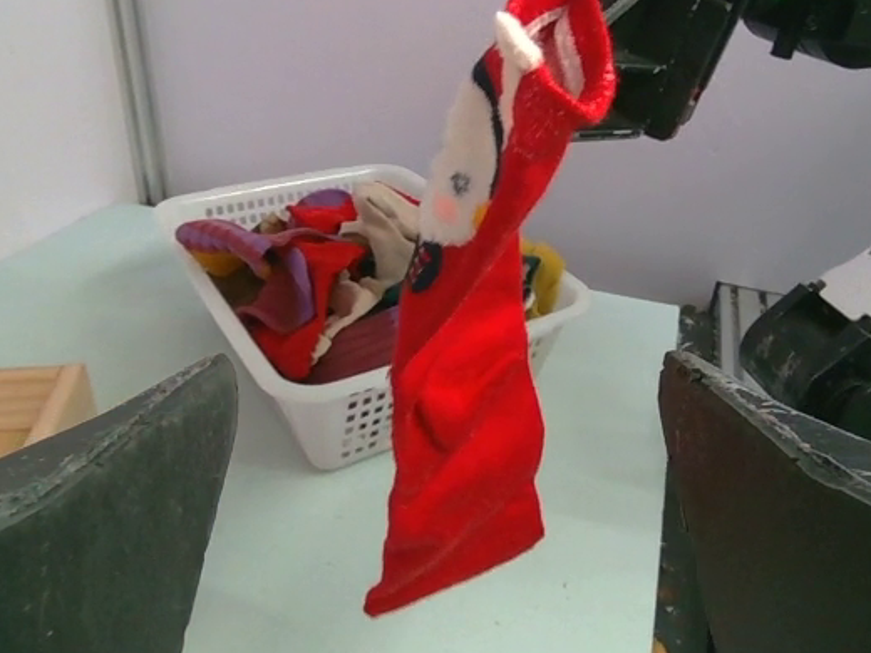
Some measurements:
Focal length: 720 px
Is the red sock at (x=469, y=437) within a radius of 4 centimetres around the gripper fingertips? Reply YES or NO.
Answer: NO.
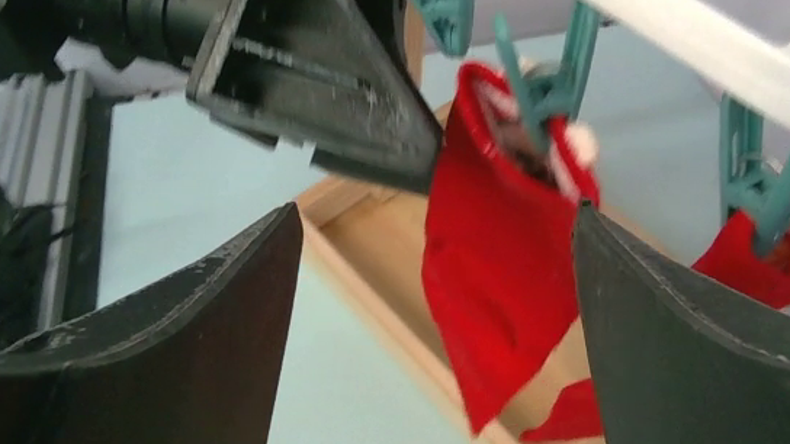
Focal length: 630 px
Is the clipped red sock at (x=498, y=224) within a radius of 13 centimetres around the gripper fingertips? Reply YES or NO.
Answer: YES.
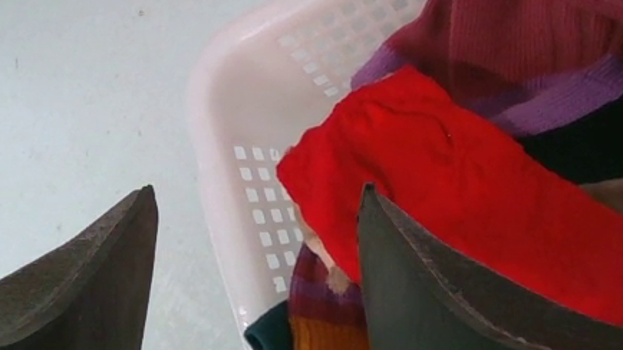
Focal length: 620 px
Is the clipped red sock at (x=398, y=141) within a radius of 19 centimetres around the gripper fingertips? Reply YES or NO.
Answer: YES.
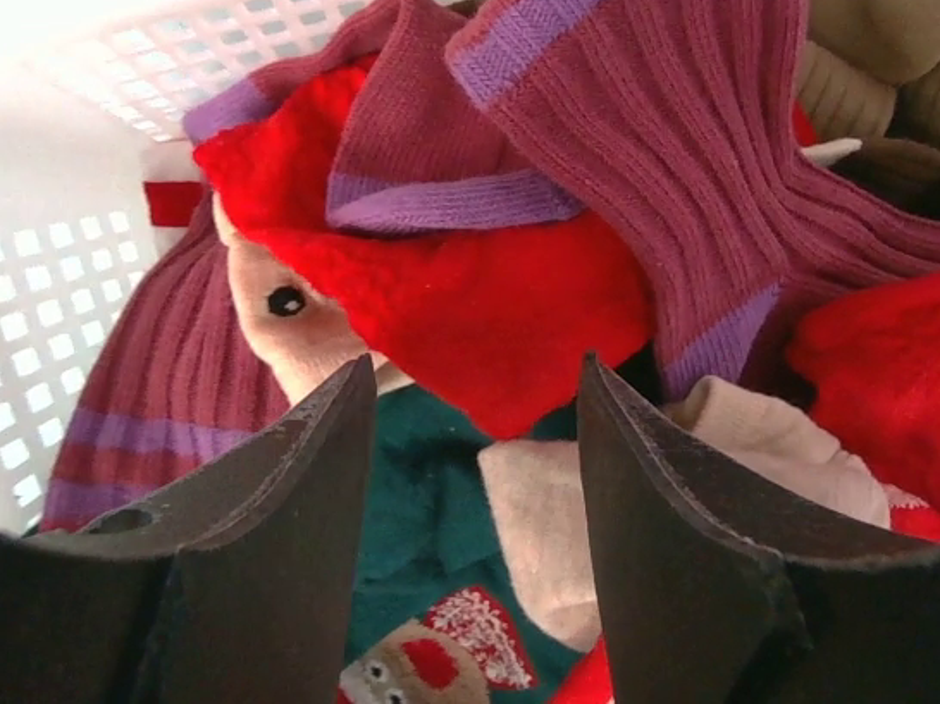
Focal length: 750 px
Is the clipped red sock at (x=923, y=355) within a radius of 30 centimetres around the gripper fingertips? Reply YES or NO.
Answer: YES.
